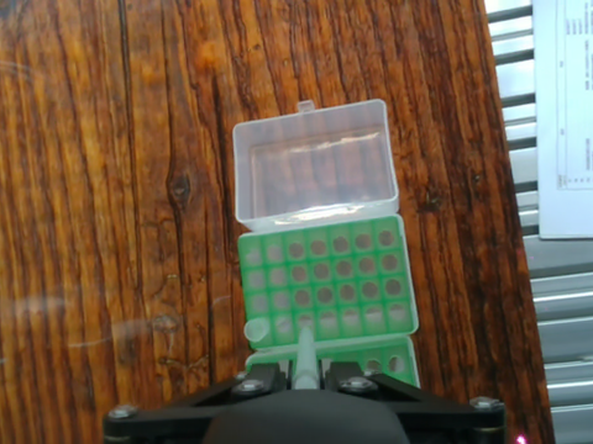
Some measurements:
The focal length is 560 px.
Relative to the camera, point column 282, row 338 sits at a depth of 41.0 cm.
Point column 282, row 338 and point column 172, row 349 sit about 20.7 cm from each other.
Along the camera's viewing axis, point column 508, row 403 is 51.2 cm out.
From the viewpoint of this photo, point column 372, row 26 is 53.2 cm away.
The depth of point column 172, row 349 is 57.5 cm.
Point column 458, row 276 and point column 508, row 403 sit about 12.4 cm from each other.
